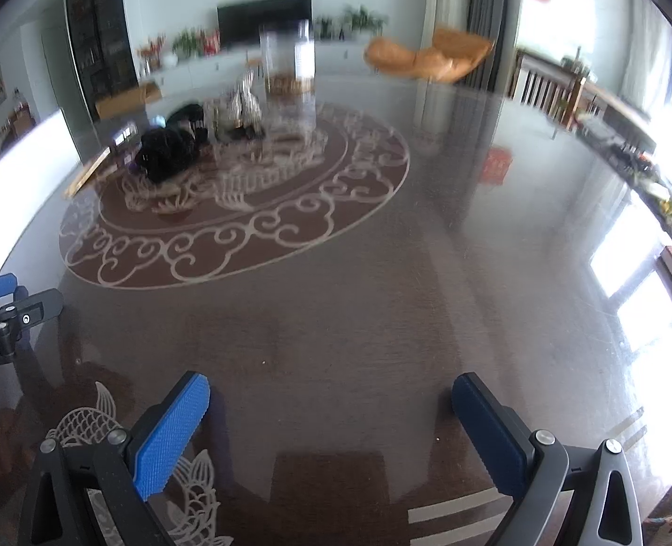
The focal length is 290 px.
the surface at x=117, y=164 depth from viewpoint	26.0 centimeters
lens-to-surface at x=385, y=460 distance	9.2 centimeters
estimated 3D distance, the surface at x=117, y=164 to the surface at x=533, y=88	247.6 centimeters
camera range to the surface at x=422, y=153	24.5 centimeters
